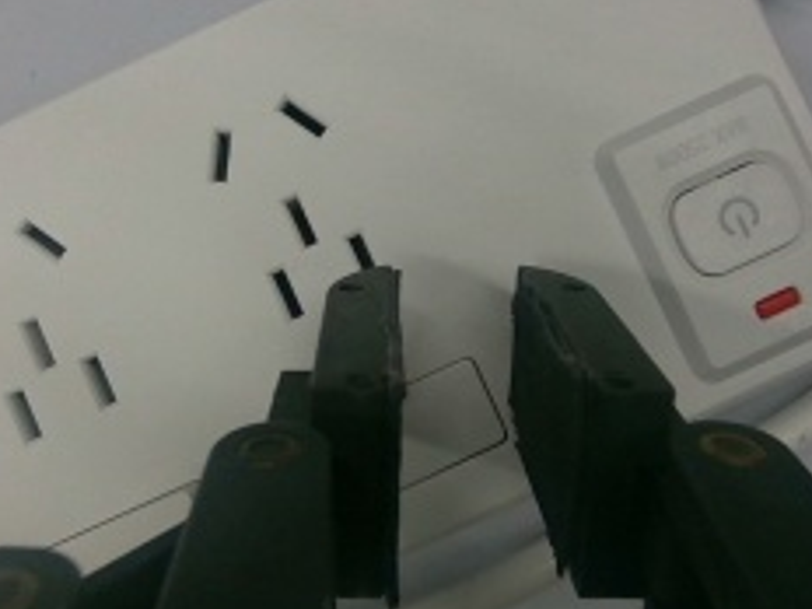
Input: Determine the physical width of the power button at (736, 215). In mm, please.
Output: 13 mm.
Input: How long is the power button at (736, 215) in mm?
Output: 18 mm.
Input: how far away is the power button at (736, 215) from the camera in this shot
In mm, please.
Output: 109 mm.
